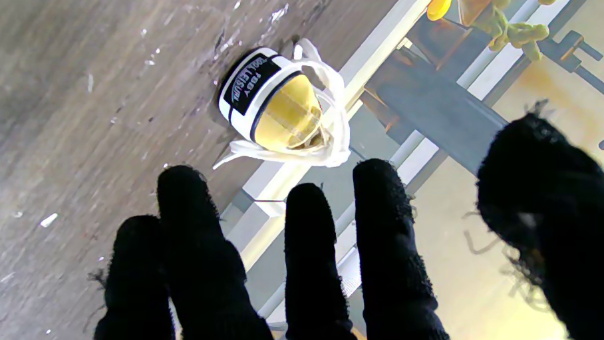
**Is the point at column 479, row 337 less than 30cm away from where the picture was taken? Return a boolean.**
false

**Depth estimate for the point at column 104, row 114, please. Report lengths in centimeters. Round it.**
It's roughly 18cm from the lens.

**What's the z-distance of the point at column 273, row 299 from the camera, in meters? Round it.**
That's 0.57m.

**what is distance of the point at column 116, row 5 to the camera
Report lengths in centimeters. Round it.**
It's 14cm away.

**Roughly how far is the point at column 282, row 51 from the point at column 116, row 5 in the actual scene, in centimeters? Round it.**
They're about 19cm apart.

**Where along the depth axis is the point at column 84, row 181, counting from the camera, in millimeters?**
Somewhere near 203mm.

